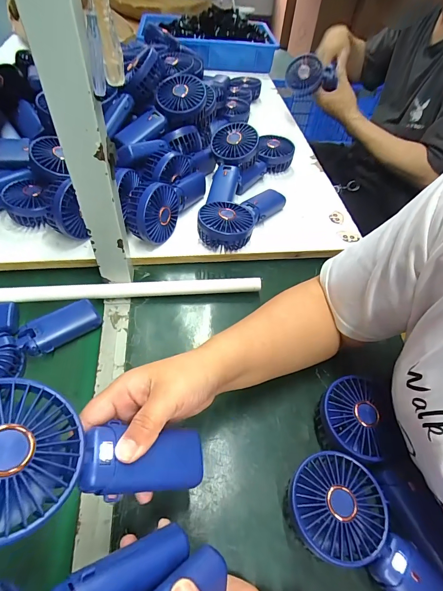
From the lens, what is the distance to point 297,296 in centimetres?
39.0

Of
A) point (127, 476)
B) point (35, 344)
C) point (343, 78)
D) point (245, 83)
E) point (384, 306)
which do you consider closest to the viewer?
point (127, 476)

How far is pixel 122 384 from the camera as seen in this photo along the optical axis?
0.251 meters

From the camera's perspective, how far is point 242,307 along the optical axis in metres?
0.480

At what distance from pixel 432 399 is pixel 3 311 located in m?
0.481

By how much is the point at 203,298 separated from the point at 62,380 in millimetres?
215

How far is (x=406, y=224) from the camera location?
0.275 m

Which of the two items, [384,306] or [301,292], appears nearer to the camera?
[384,306]

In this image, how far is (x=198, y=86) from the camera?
0.565m

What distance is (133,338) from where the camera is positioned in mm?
423

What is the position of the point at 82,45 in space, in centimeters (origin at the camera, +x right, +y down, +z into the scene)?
(-10.6, -18.9, 24.6)

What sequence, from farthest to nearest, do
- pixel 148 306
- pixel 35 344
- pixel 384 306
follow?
pixel 148 306, pixel 35 344, pixel 384 306

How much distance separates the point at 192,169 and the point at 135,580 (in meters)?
0.541

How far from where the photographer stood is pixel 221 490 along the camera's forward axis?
32.9 centimetres

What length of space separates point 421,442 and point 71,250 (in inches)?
19.08

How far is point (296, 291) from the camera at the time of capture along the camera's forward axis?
1.320 ft

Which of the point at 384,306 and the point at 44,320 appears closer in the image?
the point at 384,306

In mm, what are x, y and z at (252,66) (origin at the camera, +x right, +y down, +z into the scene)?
(99, -733, 1043)

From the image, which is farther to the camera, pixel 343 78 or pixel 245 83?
pixel 245 83

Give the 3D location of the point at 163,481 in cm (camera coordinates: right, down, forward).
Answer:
(-4.3, 13.7, 24.1)

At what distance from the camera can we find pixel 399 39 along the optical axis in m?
0.814

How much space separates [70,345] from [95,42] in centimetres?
33.1

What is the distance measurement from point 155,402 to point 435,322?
0.222 metres
